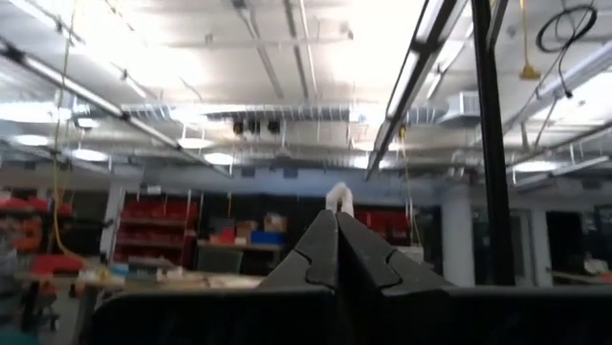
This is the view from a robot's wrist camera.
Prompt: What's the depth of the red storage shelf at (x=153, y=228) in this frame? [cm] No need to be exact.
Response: 461 centimeters

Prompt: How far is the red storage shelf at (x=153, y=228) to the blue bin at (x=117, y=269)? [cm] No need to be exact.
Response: 237 centimeters

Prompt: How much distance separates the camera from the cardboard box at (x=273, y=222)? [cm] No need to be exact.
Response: 467 centimeters

